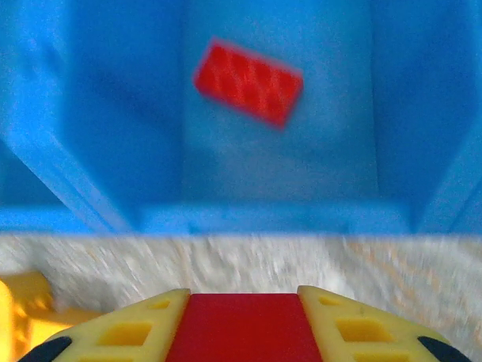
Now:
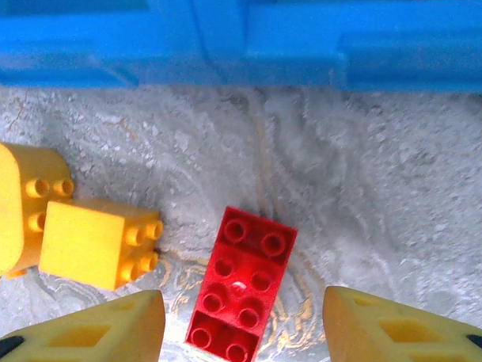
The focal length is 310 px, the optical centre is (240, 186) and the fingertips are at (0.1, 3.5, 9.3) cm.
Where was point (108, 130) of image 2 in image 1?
[78, 256]
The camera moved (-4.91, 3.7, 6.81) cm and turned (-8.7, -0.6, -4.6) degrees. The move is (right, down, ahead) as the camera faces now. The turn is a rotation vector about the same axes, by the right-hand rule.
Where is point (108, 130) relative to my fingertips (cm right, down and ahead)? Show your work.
In image 1: (78, 256)
Lens distortion: small
Without the rotation = (78, 256) rotated by (8.7, 0.6, 4.6) degrees = (82, 195)
Shift in y = 195 − 130 = 65 px
Pixels from centre = 195 − 186 = 9 px
Depth = (focal length × move down − pixels from centre × move ahead) ÷ shift = (310 × 3.7 − 9 × 6.81) ÷ 65 = (1147 − 61.29) ÷ 65 = 1085.71 ÷ 65 = 16.7 cm
Right of the camera ≈ -7.3 cm
Down from the camera ≈ -3.1 cm
From the fingertips = (right, down, depth) − fingertips = (-7.3, -3.1, 16.7) − (0.1, 3.5, 9.3) = (-7.4, -6.6, 7.4) cm
Would the fingertips close on that exact spot? no
